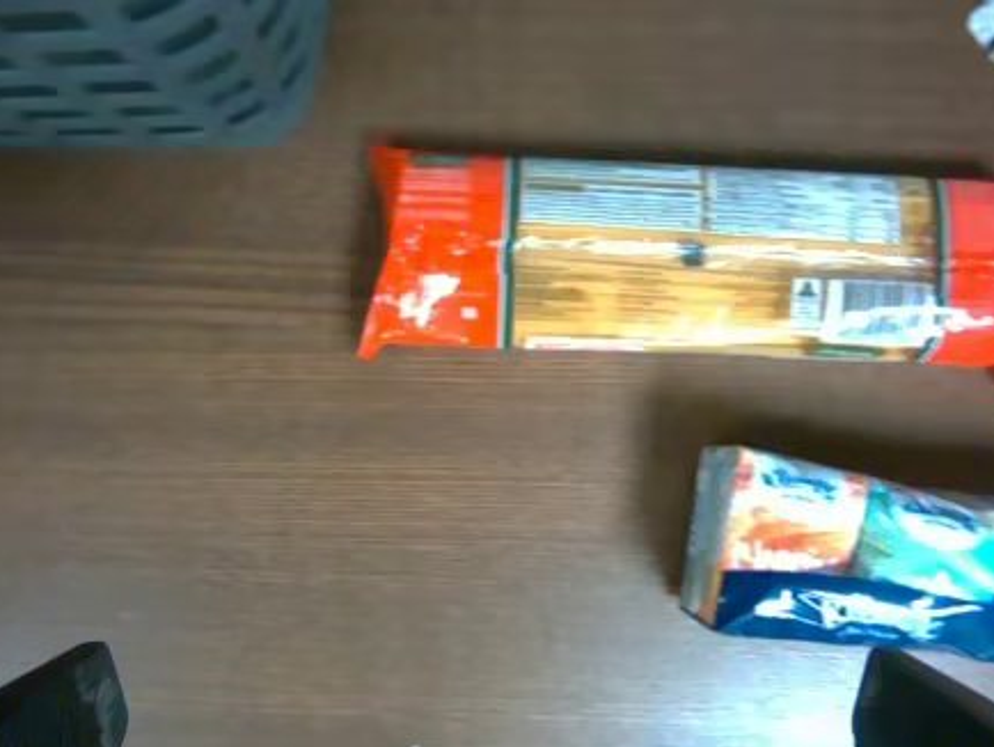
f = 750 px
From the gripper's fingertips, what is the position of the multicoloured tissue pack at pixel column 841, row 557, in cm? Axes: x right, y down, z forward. (13.2, 2.0, 18.3)
